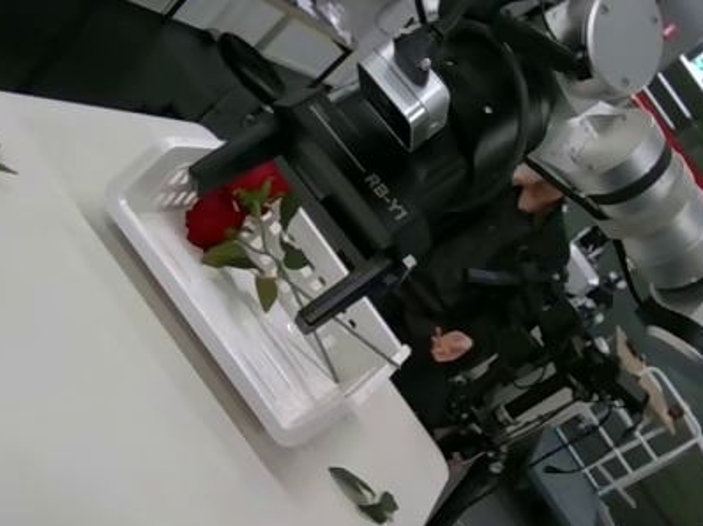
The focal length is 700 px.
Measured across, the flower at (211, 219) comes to 0.077 m.
